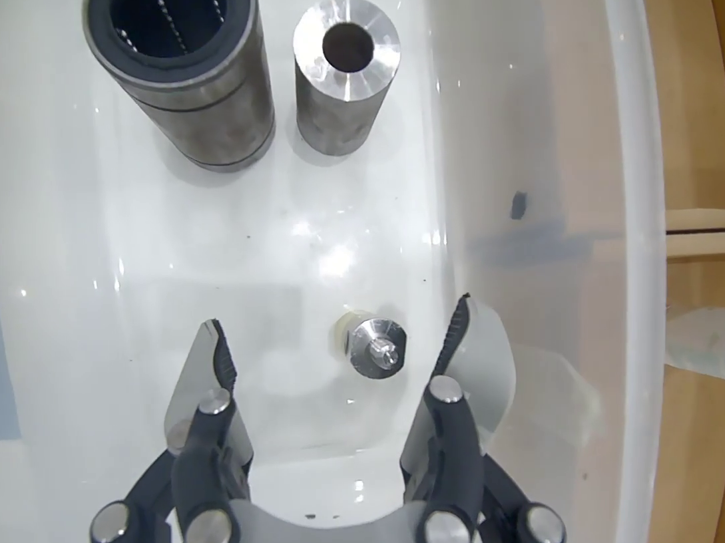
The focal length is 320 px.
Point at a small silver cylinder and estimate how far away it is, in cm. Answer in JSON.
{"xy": [345, 40], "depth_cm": 11.1}
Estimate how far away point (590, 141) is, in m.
0.086
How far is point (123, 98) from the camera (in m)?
0.147
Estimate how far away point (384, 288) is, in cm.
17.2
